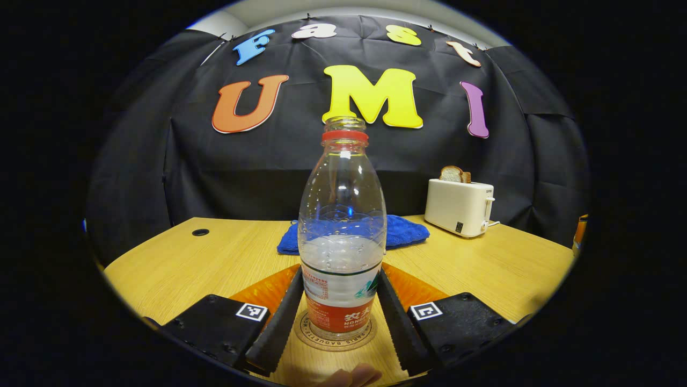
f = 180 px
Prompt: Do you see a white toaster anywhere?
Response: Yes

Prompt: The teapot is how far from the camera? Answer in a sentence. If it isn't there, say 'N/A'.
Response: N/A

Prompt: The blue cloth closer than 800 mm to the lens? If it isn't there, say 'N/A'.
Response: Yes

